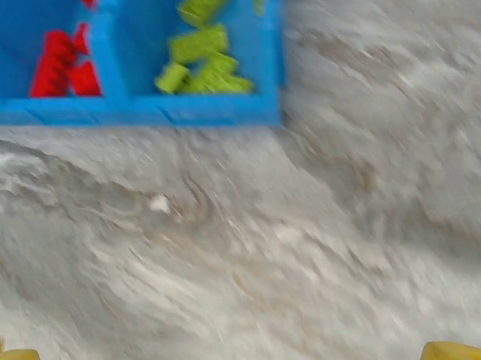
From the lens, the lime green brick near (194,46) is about 41.8 centimeters away.
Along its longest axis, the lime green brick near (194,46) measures 6.5 centimeters.
